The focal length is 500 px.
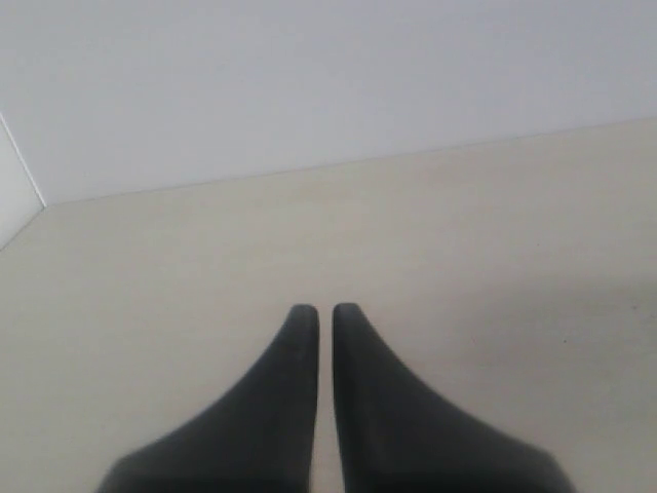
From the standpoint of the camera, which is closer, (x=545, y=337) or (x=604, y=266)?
(x=545, y=337)

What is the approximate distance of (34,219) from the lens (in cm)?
71.1

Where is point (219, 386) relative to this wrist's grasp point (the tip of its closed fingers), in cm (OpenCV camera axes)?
(-8.1, 8.8, 25.5)

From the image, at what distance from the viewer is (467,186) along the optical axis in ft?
1.919

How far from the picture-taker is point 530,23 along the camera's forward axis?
0.600 m

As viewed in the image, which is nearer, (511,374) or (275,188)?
(511,374)

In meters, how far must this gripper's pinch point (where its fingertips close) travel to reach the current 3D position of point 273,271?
0.380

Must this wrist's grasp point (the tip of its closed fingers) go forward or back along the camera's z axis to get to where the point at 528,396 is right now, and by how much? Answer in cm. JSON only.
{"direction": "forward", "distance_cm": 20.8}

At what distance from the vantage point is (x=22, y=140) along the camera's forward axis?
689 millimetres

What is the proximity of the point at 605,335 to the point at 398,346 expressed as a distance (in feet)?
0.473

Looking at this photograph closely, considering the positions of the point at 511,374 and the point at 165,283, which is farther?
the point at 165,283

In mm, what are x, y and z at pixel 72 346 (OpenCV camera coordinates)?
(-223, 108, 447)

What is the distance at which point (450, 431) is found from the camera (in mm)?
64

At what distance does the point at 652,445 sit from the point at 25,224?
74.1 cm

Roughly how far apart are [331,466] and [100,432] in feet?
0.555

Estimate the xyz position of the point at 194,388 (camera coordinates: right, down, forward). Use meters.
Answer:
(-0.098, 0.123, 0.378)

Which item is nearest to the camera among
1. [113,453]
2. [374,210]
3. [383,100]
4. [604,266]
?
[113,453]

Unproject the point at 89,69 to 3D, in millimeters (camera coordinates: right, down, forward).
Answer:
(-294, -192, 634)

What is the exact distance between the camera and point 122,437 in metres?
0.350

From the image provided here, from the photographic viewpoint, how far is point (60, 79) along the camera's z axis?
64.3 centimetres

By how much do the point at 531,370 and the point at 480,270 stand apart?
11.5cm

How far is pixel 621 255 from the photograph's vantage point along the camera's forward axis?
1.410ft

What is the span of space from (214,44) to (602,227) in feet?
1.548

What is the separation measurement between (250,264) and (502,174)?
1.028 feet

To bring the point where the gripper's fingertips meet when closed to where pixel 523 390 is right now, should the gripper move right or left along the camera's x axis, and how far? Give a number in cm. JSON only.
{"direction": "right", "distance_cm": 12.6}

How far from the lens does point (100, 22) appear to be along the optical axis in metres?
0.604

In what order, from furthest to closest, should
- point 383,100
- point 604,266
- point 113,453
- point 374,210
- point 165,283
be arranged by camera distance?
point 383,100 > point 374,210 > point 165,283 > point 604,266 > point 113,453
